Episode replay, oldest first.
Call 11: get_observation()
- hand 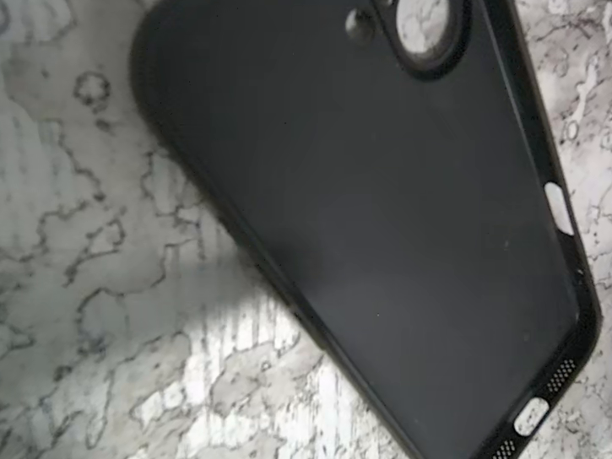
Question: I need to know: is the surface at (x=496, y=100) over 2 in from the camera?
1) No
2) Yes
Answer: 2)

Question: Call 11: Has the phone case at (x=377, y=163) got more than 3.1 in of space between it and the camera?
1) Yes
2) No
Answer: 1)

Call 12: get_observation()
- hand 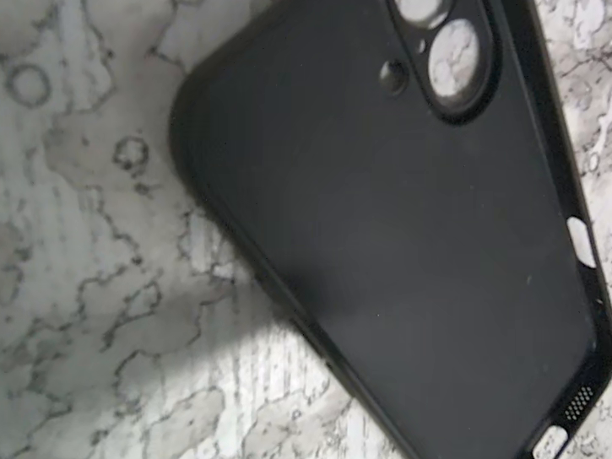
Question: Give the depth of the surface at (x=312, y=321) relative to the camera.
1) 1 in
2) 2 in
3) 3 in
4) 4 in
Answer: 4)

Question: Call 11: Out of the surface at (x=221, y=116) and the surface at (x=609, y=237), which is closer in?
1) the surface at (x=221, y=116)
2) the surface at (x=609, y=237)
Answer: 1)

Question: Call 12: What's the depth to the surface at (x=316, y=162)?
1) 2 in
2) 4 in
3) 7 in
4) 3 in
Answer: 2)

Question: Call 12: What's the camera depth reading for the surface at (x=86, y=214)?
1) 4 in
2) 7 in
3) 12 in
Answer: 1)

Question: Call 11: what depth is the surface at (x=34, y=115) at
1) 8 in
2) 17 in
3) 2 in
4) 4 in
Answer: 4)

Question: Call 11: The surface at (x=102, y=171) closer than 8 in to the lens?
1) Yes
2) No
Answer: 1)

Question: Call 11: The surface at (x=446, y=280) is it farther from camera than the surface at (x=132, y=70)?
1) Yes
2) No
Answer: 1)

